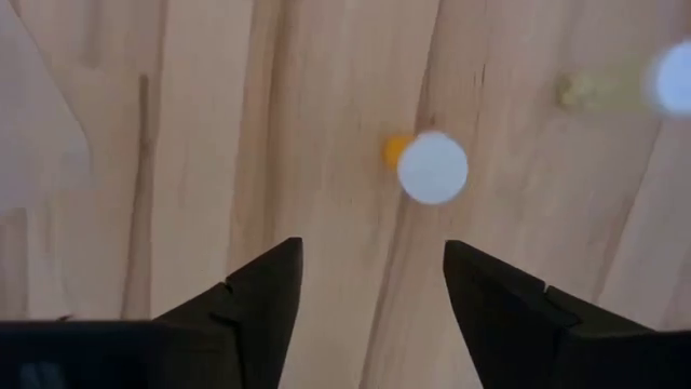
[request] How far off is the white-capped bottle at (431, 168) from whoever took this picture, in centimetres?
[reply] 13.5 centimetres.
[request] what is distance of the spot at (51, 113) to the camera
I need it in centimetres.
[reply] That's 17.8 centimetres.
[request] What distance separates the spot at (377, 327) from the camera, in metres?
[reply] Roughly 0.215 metres.
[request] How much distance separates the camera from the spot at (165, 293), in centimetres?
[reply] Roughly 20.3 centimetres.
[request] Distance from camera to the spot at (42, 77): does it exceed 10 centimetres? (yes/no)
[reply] Yes
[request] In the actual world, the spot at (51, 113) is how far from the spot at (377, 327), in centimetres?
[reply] I get 21.4 centimetres.
